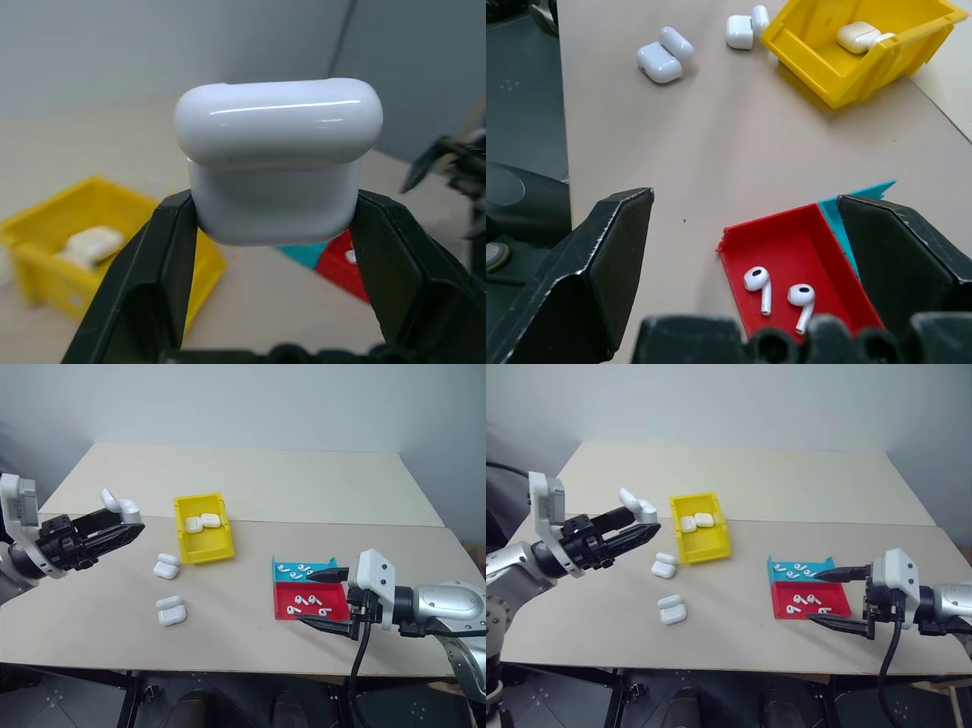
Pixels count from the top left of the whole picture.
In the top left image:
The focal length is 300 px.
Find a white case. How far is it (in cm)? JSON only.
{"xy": [277, 160], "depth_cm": 7.2}
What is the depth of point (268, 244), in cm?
9.1
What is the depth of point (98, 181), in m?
0.315
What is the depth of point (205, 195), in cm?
8.4
